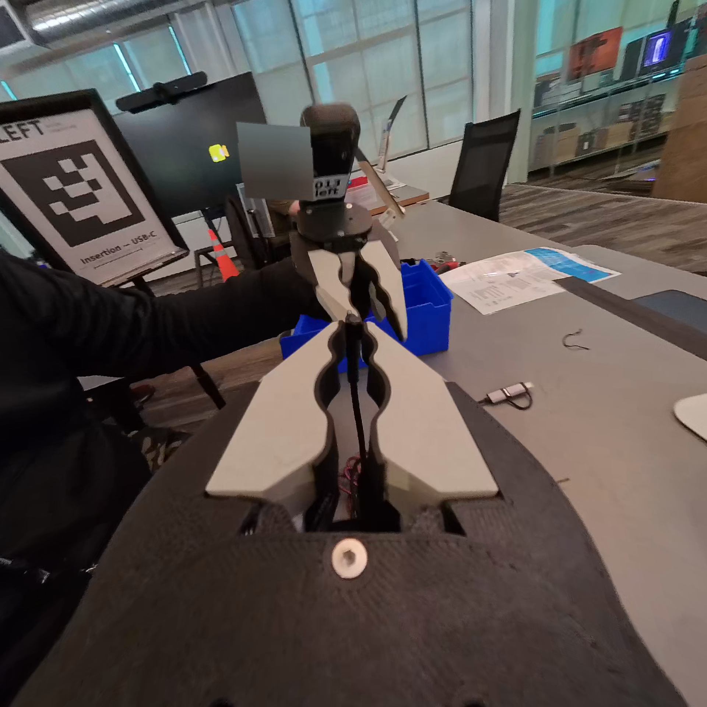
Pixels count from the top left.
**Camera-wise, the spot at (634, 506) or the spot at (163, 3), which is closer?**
The spot at (634, 506).

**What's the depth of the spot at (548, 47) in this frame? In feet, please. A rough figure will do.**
13 ft.

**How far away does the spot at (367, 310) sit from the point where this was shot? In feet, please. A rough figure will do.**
1 ft.

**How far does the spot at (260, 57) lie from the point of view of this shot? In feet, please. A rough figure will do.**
13 ft.

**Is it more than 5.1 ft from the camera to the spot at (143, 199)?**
Nope.

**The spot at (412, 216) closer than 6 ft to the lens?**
Yep.

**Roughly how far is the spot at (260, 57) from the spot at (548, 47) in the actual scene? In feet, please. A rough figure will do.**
12 ft.

